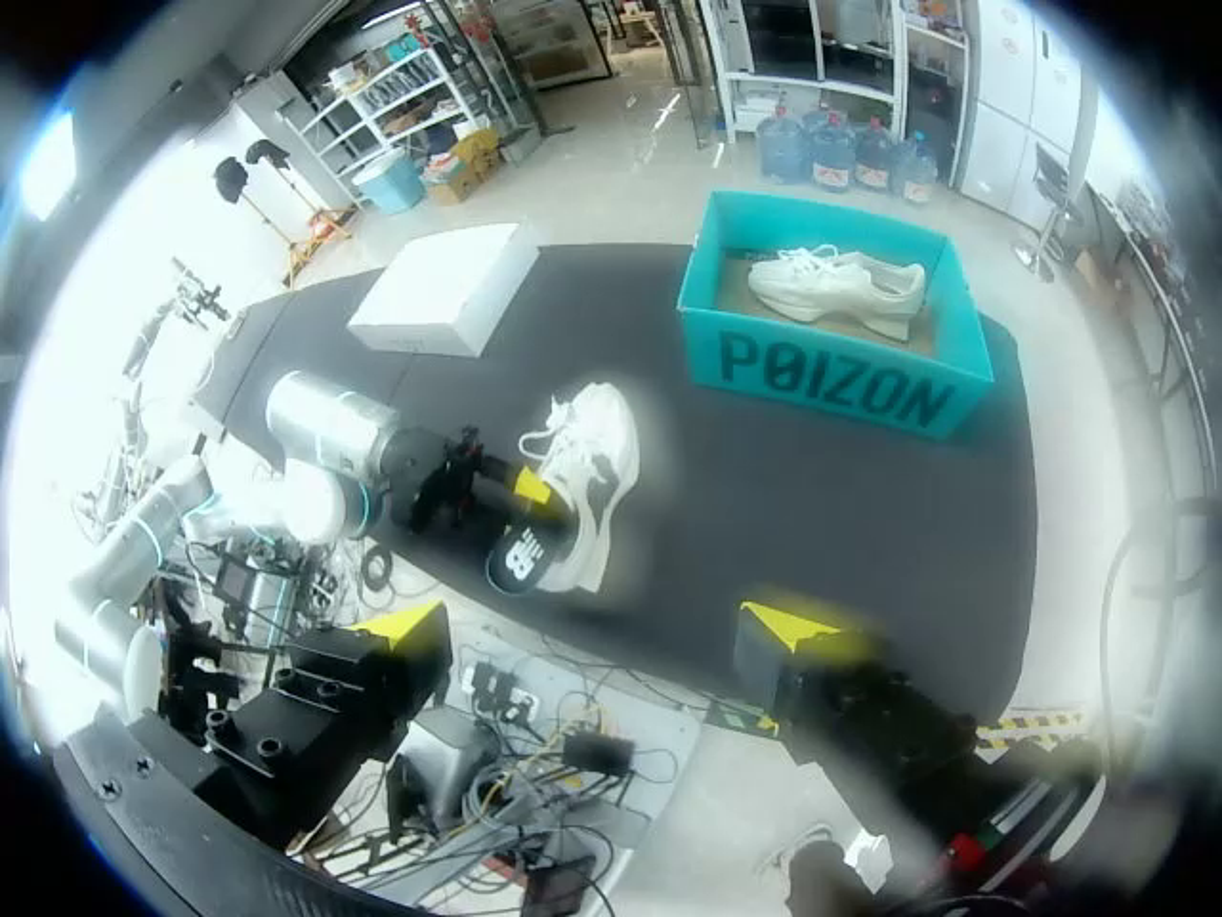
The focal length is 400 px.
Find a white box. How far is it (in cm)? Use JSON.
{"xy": [440, 300], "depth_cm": 67.8}
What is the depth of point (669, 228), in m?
1.804
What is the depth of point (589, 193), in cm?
213.5
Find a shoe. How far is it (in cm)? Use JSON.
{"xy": [592, 459], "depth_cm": 48.6}
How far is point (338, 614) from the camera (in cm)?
151.7
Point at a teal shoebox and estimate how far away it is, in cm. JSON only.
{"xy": [919, 386], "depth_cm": 35.9}
